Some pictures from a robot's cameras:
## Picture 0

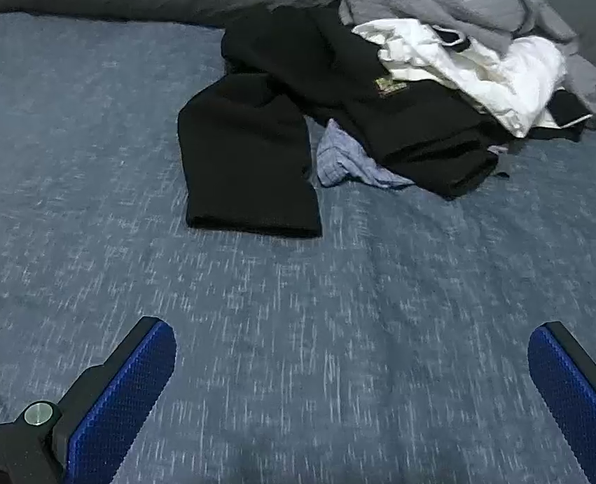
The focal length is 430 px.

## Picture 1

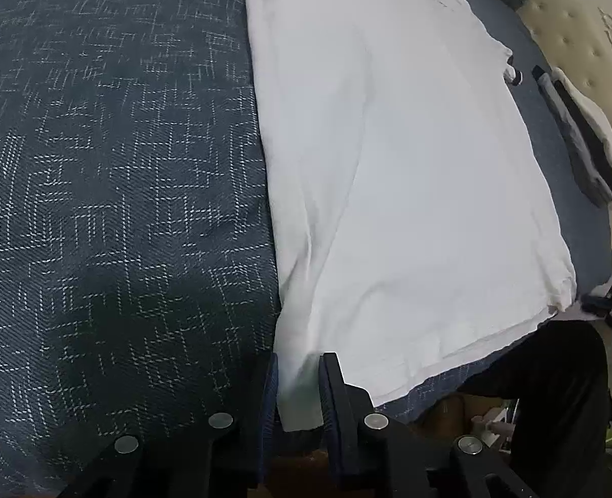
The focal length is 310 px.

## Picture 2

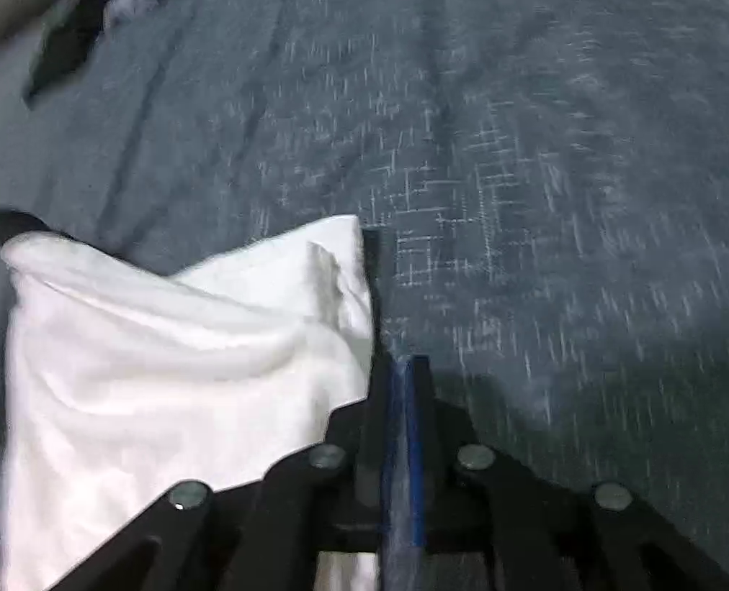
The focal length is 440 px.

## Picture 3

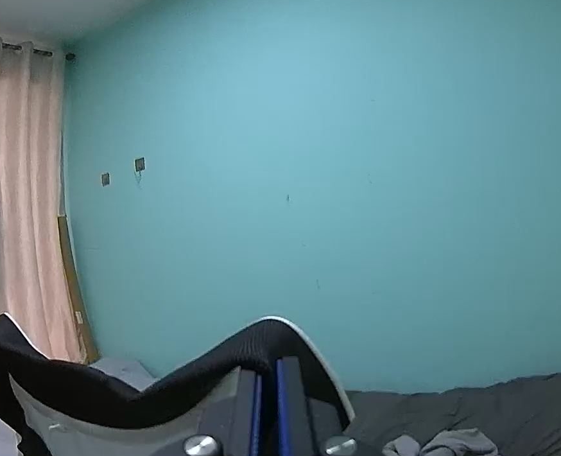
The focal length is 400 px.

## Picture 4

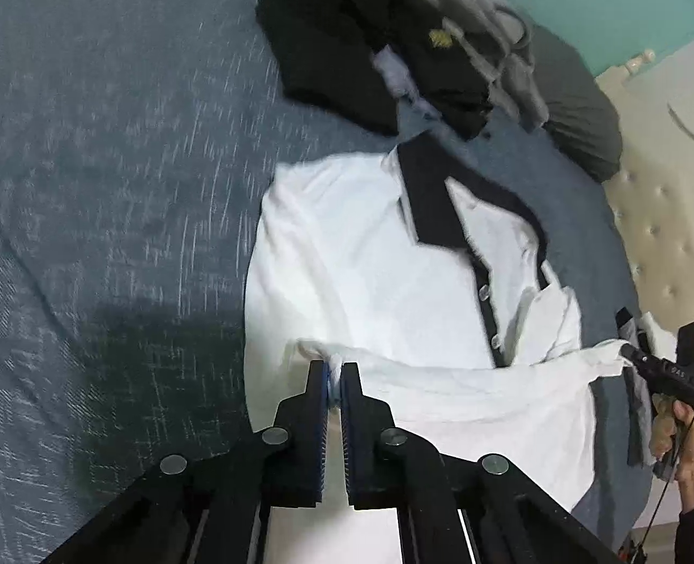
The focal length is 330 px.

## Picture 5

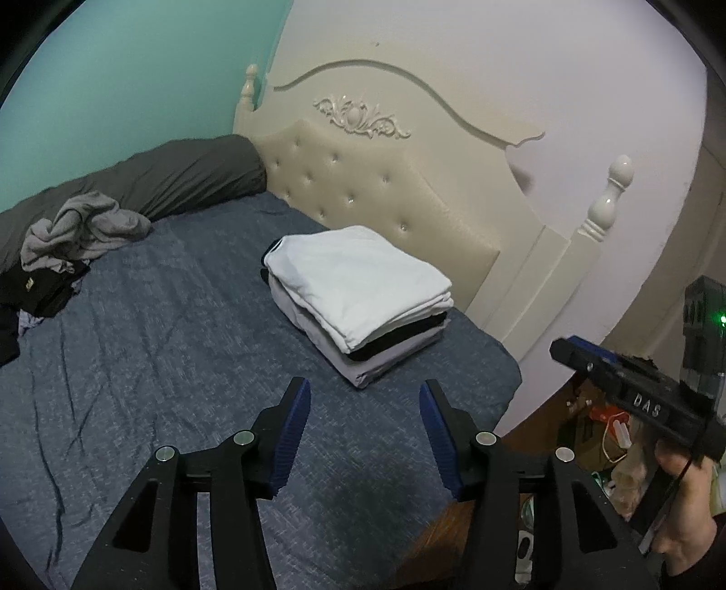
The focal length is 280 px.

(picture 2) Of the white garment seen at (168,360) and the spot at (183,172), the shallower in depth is the white garment seen at (168,360).
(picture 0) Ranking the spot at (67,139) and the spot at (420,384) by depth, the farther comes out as the spot at (67,139).
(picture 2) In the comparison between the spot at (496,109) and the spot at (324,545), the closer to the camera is the spot at (324,545).
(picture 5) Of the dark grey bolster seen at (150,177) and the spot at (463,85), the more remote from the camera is the dark grey bolster seen at (150,177).
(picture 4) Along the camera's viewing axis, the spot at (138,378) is 11cm out.
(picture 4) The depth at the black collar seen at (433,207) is 25cm.
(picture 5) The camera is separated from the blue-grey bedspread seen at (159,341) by 46cm.
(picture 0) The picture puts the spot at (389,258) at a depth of 36cm.
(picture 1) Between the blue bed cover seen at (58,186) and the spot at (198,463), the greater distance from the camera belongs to the blue bed cover seen at (58,186).
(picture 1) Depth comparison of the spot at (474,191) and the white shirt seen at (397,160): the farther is the spot at (474,191).
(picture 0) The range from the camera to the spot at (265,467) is 24cm.
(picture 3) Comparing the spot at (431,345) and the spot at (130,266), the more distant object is the spot at (130,266).
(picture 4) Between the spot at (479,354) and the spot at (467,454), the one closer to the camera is the spot at (467,454).
